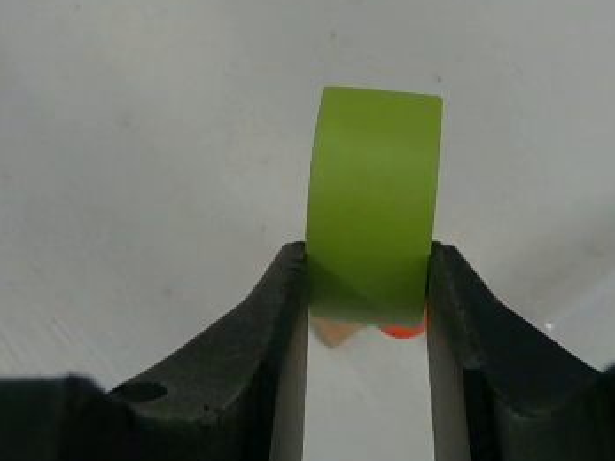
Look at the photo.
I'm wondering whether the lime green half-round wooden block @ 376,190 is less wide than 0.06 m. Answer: Yep.
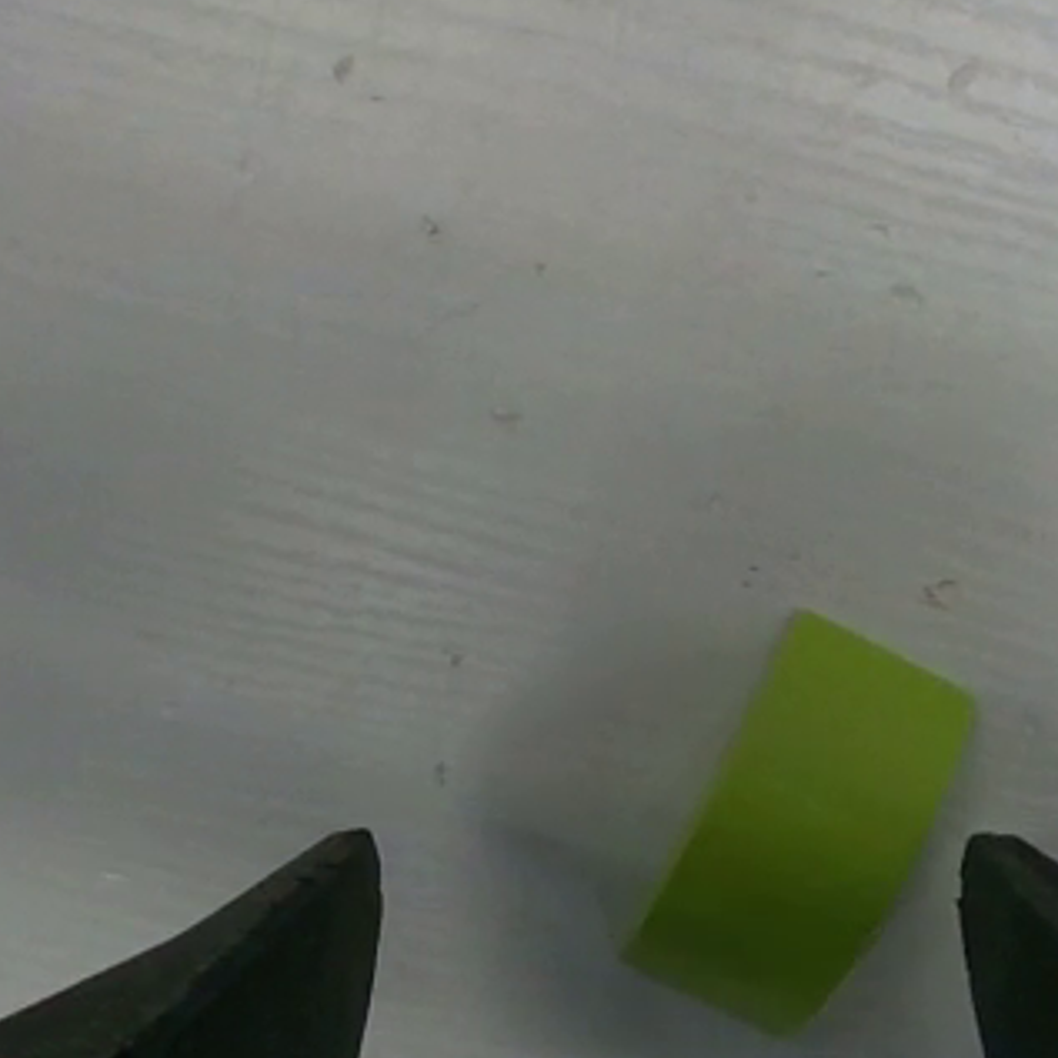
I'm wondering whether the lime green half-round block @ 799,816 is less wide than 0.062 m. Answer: Yep.
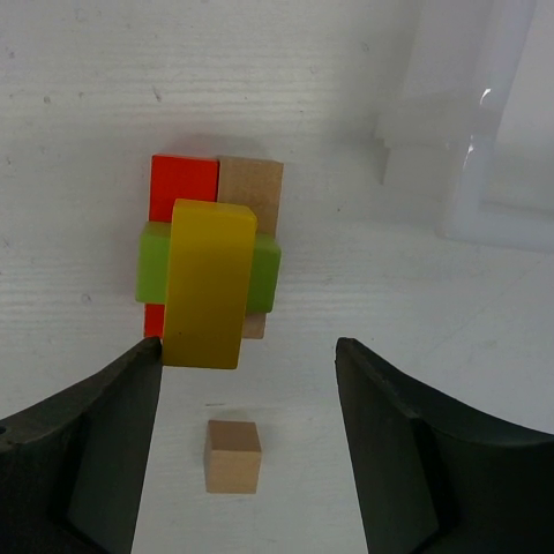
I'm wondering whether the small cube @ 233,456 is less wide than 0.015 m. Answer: Nope.
